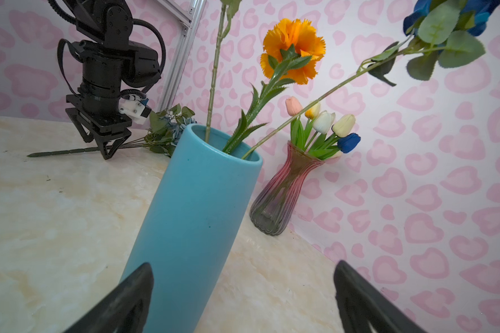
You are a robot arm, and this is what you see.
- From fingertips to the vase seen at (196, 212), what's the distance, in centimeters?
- 6.1 centimeters
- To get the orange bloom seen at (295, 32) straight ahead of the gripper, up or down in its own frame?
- up
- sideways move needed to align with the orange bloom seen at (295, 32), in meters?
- 0.067 meters to the right
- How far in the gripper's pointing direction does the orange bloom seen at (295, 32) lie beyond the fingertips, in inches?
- 8.1 inches
